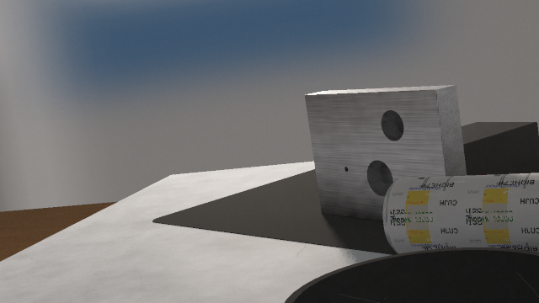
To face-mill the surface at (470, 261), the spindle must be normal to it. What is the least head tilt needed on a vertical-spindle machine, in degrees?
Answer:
73
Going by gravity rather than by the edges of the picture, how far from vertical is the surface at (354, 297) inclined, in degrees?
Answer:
30
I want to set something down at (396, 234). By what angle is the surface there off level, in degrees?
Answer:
78
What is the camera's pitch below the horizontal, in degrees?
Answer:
8
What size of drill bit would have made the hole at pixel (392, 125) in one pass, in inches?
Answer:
1
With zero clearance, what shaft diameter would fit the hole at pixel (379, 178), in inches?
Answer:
1
